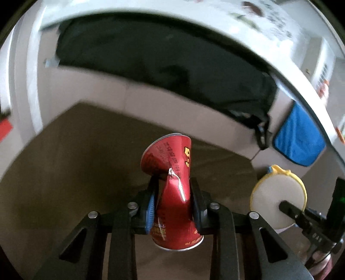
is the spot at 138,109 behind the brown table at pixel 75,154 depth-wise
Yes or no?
Yes.
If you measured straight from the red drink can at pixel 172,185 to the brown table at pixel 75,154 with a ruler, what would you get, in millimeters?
218 mm.
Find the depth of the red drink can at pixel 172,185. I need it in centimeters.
8.6 cm.
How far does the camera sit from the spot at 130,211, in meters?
0.073 m.
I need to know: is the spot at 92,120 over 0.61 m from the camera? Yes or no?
No.
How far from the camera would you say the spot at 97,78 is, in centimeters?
30.0 cm.
